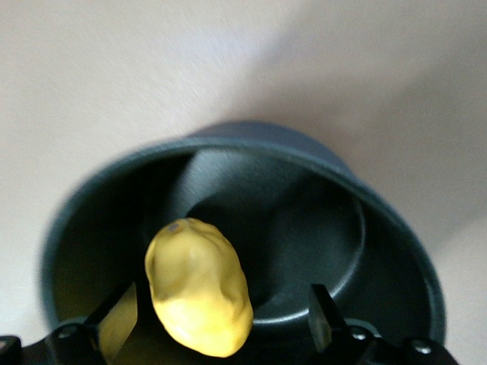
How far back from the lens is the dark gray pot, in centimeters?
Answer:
18 cm.
